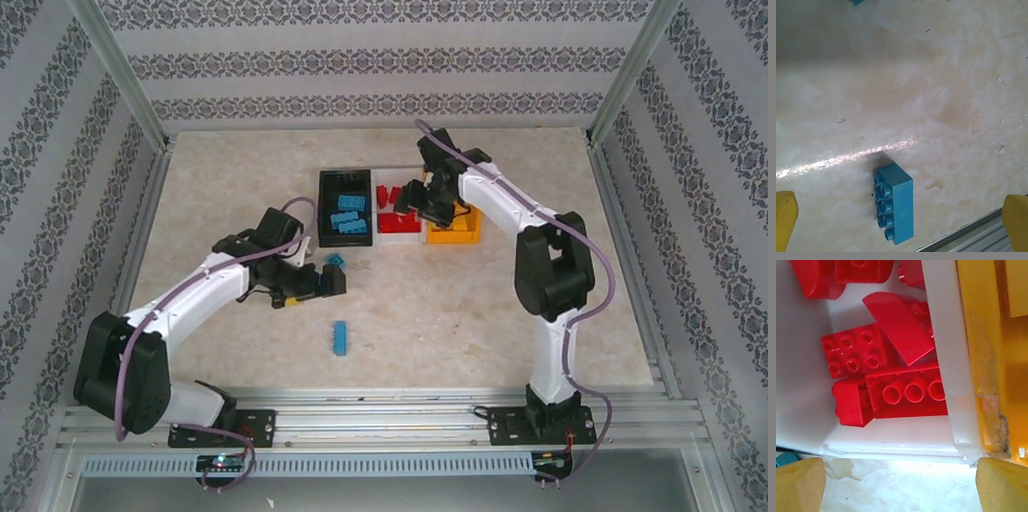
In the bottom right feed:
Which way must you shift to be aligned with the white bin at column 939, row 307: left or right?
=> Right
